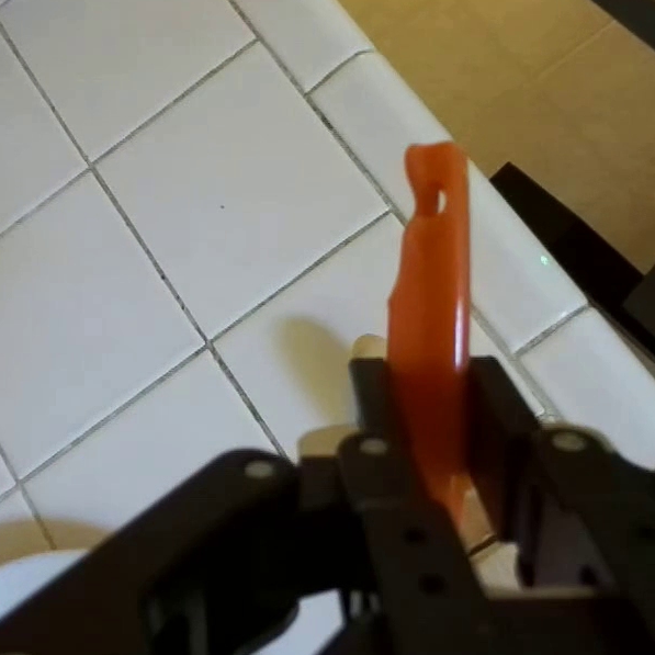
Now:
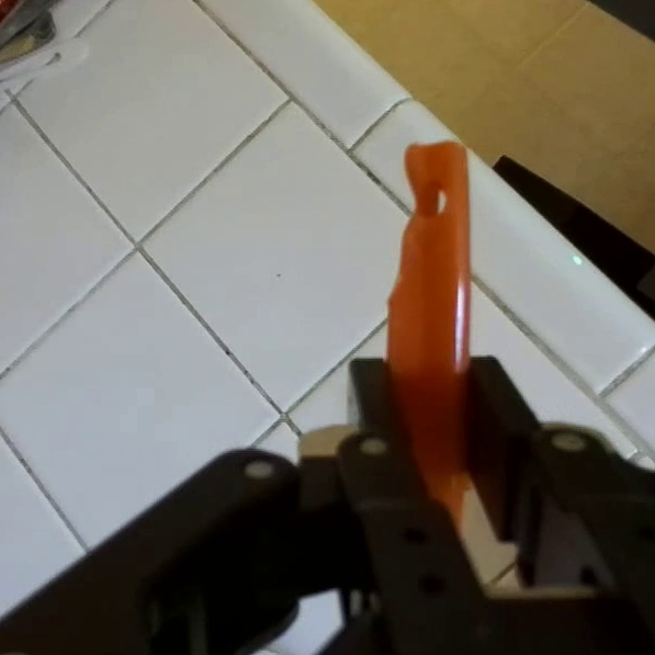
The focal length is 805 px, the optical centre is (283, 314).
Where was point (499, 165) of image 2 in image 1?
[502, 171]
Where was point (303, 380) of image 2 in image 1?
[232, 311]
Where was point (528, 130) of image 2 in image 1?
[537, 140]
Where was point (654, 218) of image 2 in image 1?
[647, 239]
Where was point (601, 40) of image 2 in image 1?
[622, 60]
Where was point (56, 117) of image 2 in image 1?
[30, 34]
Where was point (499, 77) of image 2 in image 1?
[516, 86]
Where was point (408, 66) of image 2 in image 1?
[427, 65]
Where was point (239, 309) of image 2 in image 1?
[180, 237]
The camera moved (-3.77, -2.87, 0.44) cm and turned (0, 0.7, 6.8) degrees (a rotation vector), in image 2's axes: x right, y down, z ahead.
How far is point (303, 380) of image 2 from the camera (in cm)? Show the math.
In image 1: (232, 311)
Lens distortion: small
With the camera's turn undone = (232, 311) rotated by (0, -0.7, -6.8) degrees = (222, 318)
Shift in x = 222 − 303 = -81 px
Pixels from centre = 222 − 283 = -61 px
Depth = (focal length × move right − pixels from centre × move ahead) ÷ shift = (805 × (-3.77) − (-61) × 0.44) ÷ (-81) = (-3034.85 − (-26.84)) ÷ (-81) = -3008.01 ÷ (-81) = 37.1 cm
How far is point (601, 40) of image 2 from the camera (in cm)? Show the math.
In image 1: (622, 60)
Lens distortion: small
With the camera's turn undone = (622, 60) rotated by (0, -0.7, -6.8) degrees = (578, 24)
Shift in x = 578 − 601 = -23 px
Pixels from centre = 578 − 283 = 295 px
Depth = (focal length × move right − pixels from centre × move ahead) ÷ shift = (805 × (-3.77) − 295 × 0.44) ÷ (-23) = (-3034.85 − 129.8) ÷ (-23) = -3164.65 ÷ (-23) = 137.6 cm
